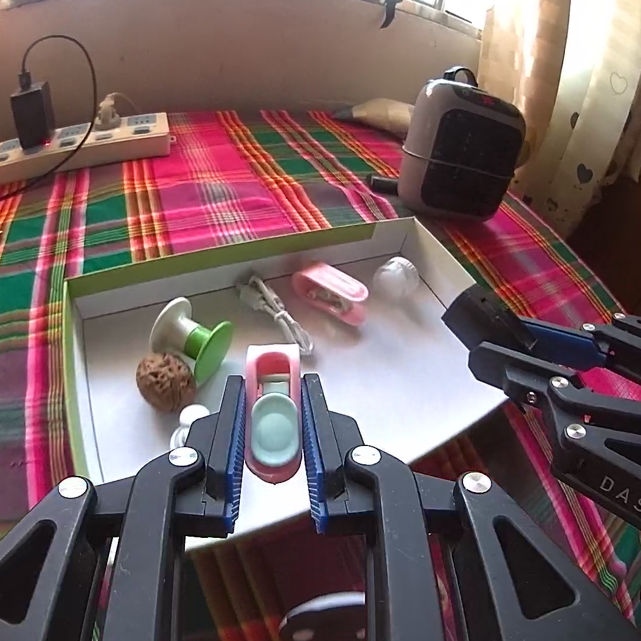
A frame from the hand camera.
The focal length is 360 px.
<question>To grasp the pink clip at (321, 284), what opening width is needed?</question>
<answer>0.027m</answer>
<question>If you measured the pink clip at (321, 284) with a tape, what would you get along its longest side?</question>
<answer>0.048m</answer>
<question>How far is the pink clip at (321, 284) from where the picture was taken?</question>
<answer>0.212m</answer>
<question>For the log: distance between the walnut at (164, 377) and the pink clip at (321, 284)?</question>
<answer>0.104m</answer>
